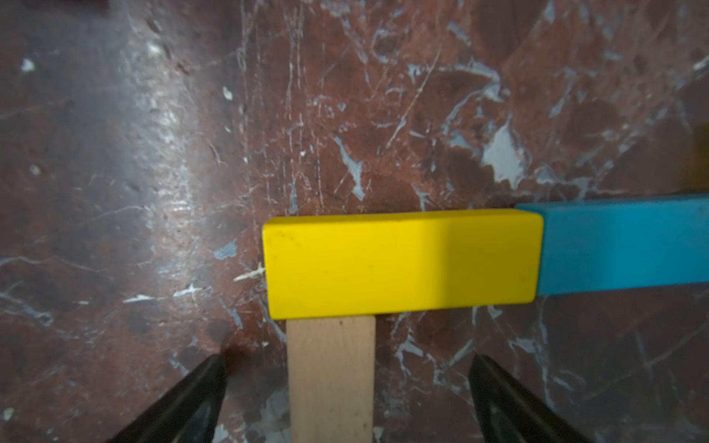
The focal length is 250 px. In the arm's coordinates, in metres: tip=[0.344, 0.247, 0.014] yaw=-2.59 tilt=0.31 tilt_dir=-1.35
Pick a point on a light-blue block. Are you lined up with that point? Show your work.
Light-blue block: at (624, 243)
Spot straight below the gripper: (348, 364)
Error right in the image: about 0.094 m
Error up in the image: about 0.044 m
Image right, in the arm's axes = (cos(yaw), sin(yaw)) = (cos(-2.59), sin(-2.59)) = (-0.852, -0.524)
Image up, in the arm's axes = (-sin(yaw), cos(yaw)) = (0.524, -0.852)
Move = error right * image right + error up * image up = 0.094 * (-0.852, -0.524) + 0.044 * (0.524, -0.852) = (-0.057, -0.087) m
Target = tip + move = (0.344, 0.247) + (-0.057, -0.087) = (0.287, 0.160) m
Length of the move = sqrt((-0.057)^2 + (-0.087)^2) = 0.104 m
Lined up (within 0.02 m)? 0.104 >= 0.02, so no
